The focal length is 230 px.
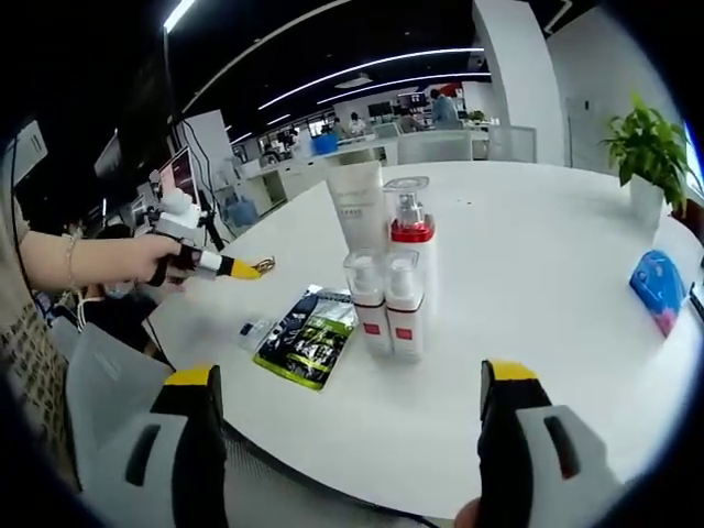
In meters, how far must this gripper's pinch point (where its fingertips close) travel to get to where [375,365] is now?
0.12

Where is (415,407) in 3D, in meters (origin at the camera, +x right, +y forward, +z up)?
(0.060, 0.177, -0.133)

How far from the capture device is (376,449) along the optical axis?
15.1 centimetres

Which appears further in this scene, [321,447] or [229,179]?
[229,179]

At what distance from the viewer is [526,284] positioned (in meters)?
0.25

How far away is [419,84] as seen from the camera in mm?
3993

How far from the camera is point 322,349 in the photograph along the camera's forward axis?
0.855ft

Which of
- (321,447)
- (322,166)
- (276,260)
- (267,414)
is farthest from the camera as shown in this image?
(322,166)

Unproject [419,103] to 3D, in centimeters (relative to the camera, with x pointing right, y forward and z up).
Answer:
(138.2, 366.6, 317.1)

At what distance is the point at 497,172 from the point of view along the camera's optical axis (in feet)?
2.26

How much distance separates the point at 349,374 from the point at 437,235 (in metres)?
0.30

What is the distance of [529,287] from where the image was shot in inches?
9.65

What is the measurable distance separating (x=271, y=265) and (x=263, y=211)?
3421 millimetres

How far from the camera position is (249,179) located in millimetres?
3287

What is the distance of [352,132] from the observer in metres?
4.82

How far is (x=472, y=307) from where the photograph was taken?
256 mm

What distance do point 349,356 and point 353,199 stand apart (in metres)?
0.17

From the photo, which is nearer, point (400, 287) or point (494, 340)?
point (400, 287)

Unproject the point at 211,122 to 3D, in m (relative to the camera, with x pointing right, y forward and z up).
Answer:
(-2.716, 3.322, 2.761)

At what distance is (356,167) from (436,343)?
0.20 meters

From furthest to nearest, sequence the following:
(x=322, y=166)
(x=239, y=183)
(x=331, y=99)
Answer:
(x=331, y=99) → (x=239, y=183) → (x=322, y=166)

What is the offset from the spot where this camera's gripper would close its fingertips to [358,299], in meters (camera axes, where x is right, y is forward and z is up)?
(-0.005, 0.066, 0.024)

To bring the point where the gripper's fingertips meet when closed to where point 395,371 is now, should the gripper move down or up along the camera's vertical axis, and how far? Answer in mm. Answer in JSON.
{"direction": "down", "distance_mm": 56}

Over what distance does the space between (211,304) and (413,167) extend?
92.8 centimetres

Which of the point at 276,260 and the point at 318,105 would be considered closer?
the point at 276,260

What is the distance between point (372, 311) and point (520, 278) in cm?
23.6

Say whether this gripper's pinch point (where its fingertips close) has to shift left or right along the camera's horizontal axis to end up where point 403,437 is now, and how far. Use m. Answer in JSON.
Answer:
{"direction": "right", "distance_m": 0.035}
